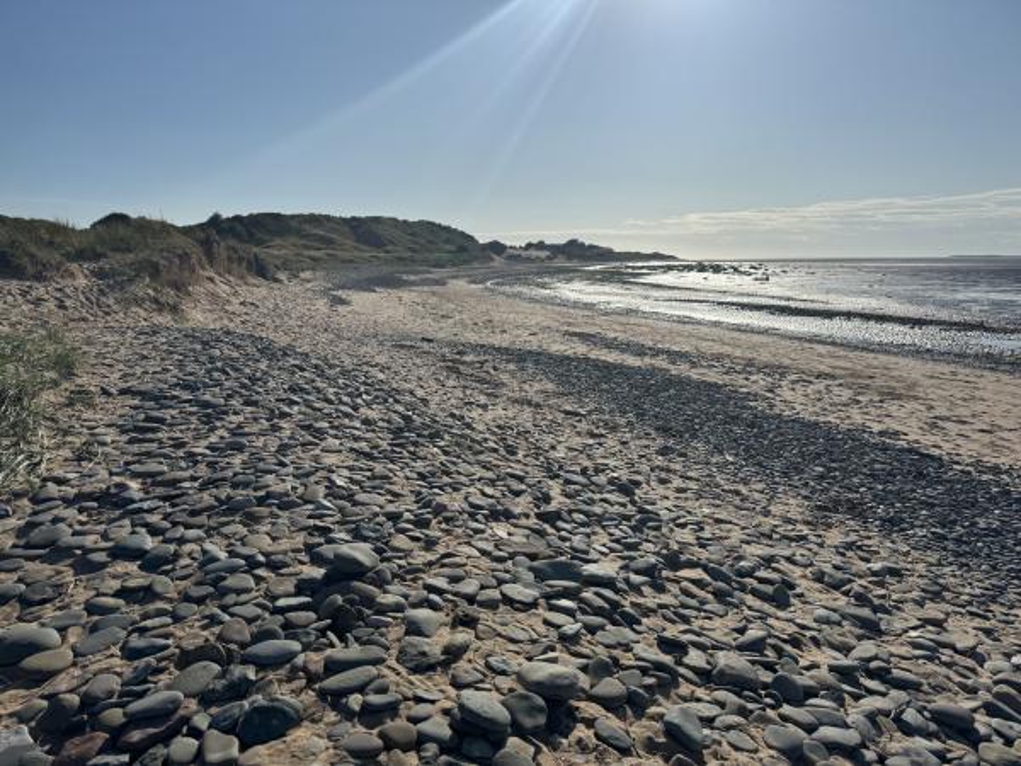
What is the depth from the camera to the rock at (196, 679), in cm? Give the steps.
Edge pixels: (181, 693), (213, 662)
Actual span across the line of sight ≈ 23.6 cm
Span in the image = √((213 − 181)² + (693 − 662)²) = 45 px
Focal length ≈ 610 px
Depth = focal length × actual span ÷ span in the image = 610 × 23.6 ÷ 45 = 319.9 cm
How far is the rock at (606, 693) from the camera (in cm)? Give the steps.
Edge pixels: (589, 693), (628, 693)
Actual span across the line of sight ≈ 23.1 cm
Span in the image = 628 − 589 = 39 px
Depth = focal length × actual span ÷ span in the image = 610 × 23.1 ÷ 39 = 361.3 cm
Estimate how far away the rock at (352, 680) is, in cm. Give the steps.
Edge pixels: (318, 691), (378, 672)
Actual span across the line of sight ≈ 34.6 cm
Span in the image = √((378 − 318)² + (691 − 672)²) = 63 px
Depth = focal length × actual span ÷ span in the image = 610 × 34.6 ÷ 63 = 335.0 cm
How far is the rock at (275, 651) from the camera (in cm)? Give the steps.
Edge pixels: (240, 655), (302, 650)
Actual span across the line of sight ≈ 35.5 cm
Span in the image = √((302 − 240)² + (655 − 650)²) = 62 px
Depth = focal length × actual span ÷ span in the image = 610 × 35.5 ÷ 62 = 349.3 cm
